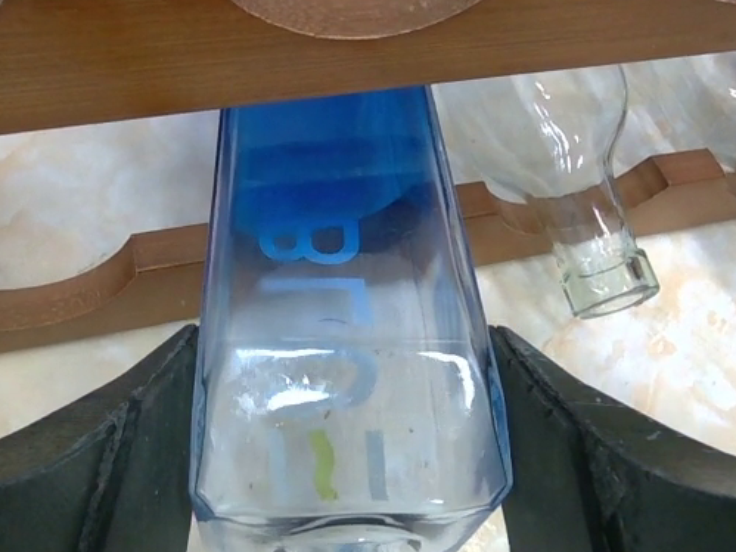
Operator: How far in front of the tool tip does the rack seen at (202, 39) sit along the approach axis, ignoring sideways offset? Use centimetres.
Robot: ~2.6 centimetres
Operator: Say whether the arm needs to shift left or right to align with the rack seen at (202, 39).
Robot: left
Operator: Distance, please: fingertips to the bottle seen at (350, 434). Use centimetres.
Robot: ~3.8 centimetres
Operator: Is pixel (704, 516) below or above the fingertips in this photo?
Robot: below
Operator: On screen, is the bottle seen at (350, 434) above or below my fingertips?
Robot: below
